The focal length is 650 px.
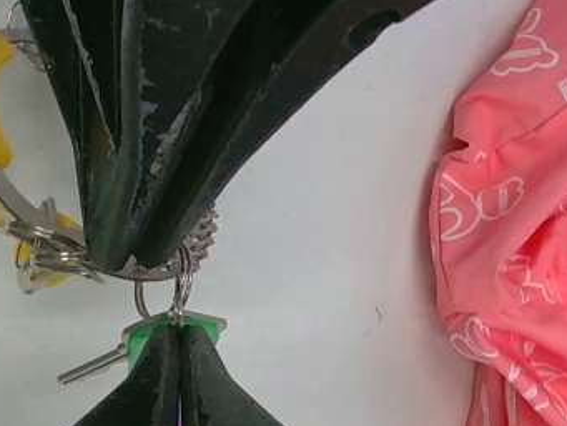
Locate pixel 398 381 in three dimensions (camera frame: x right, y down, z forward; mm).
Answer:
(67, 99, 387)

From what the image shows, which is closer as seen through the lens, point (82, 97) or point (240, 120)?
point (240, 120)

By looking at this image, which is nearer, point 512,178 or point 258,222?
point 258,222

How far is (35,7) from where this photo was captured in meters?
0.130

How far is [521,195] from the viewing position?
1.196 feet

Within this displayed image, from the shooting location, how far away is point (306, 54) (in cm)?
10.4

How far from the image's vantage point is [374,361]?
37.3 centimetres

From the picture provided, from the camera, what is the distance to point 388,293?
37.5 cm

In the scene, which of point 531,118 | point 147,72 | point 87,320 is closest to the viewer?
point 147,72

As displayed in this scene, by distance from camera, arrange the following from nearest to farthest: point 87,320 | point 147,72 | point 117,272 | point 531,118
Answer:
1. point 147,72
2. point 117,272
3. point 87,320
4. point 531,118

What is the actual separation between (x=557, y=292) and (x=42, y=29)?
1.159ft

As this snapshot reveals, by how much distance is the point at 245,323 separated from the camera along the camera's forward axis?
31.6 centimetres

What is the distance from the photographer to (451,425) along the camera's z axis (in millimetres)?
421

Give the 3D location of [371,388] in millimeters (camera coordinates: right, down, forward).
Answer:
(50, 100, 374)

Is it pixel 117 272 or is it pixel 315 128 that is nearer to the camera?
pixel 117 272

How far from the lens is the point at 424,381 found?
0.401 meters

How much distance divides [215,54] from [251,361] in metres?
0.244

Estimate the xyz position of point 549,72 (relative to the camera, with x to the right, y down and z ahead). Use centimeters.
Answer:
(13.9, -7.4, 37.4)

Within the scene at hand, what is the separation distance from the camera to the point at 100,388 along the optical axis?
270 mm

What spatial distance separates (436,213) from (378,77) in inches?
3.14

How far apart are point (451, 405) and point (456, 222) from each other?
0.423 ft

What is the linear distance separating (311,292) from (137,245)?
0.208 meters

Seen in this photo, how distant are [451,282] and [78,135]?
10.19 inches
